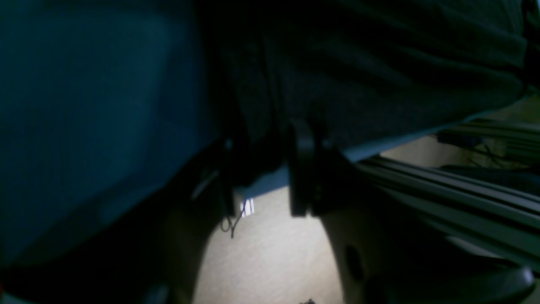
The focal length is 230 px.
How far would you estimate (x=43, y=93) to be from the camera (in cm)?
7.2

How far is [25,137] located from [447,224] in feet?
1.257

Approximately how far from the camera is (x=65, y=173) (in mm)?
81

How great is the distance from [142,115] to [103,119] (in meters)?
0.013

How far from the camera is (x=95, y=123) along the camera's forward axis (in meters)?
0.081

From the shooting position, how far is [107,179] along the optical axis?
0.286 feet

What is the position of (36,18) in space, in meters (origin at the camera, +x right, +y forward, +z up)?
(-0.071, 0.066, 0.040)

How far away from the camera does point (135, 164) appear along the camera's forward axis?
0.090 meters

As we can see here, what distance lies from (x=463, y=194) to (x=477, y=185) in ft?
0.098

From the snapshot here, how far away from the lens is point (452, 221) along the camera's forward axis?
0.285 meters

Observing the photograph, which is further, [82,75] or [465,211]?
[465,211]

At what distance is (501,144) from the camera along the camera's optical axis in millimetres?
849

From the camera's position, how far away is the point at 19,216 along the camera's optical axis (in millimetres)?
77

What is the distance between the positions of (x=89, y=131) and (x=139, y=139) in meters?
0.016

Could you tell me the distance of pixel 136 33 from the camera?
3.15 inches

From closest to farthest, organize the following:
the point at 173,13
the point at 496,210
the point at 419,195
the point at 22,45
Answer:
the point at 22,45, the point at 173,13, the point at 496,210, the point at 419,195

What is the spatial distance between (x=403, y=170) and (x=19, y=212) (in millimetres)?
393

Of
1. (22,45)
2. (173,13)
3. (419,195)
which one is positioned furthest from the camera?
(419,195)

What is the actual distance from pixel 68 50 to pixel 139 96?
23 mm

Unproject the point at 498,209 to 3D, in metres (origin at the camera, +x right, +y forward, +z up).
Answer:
(0.249, 0.250, -0.061)

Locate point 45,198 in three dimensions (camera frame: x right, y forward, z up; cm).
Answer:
(-8.0, 7.9, -1.5)

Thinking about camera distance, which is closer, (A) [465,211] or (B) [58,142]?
(B) [58,142]

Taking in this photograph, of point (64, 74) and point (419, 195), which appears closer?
point (64, 74)
